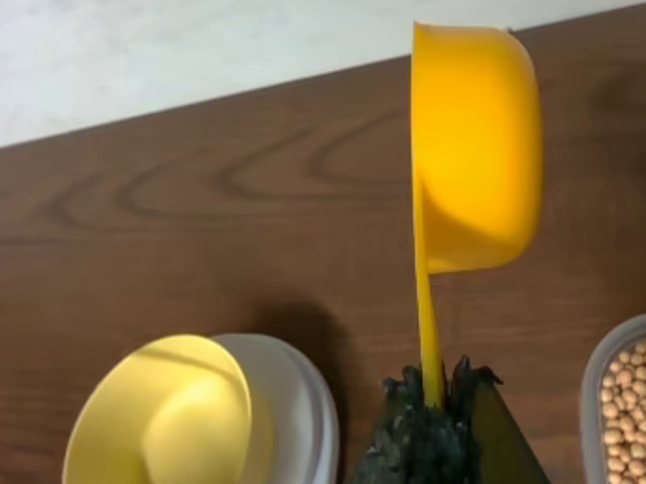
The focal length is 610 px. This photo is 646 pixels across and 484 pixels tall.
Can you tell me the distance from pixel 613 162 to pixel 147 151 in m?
0.437

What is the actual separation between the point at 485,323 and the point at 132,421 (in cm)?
22.5

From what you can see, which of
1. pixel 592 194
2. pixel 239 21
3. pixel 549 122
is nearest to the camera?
pixel 592 194

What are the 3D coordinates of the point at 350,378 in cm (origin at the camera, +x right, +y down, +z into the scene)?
(2.0, 8.9, 40.9)

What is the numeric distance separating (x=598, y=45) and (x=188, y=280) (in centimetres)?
37.7

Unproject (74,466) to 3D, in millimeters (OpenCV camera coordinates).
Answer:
(-136, 125, 373)

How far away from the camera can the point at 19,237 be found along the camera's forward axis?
64.6 centimetres

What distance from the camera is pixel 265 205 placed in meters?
0.520

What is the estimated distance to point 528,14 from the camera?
0.473 metres

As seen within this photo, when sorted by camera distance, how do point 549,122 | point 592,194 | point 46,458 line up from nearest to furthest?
point 592,194, point 549,122, point 46,458

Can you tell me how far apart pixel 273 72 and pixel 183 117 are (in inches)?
4.32

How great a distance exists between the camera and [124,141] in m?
0.649

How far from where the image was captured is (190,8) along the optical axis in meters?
0.524

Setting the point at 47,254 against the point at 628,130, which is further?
the point at 47,254

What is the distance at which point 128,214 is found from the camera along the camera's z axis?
1.935 feet

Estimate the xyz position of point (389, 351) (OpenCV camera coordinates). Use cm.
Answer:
(4.5, 7.2, 40.4)

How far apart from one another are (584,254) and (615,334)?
111mm

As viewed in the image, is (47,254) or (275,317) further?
(47,254)

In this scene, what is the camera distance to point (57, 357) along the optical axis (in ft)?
1.774

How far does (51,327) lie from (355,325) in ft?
0.933

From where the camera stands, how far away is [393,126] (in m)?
0.498

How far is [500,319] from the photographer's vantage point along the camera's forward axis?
37.8 cm

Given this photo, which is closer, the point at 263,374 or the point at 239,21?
the point at 263,374
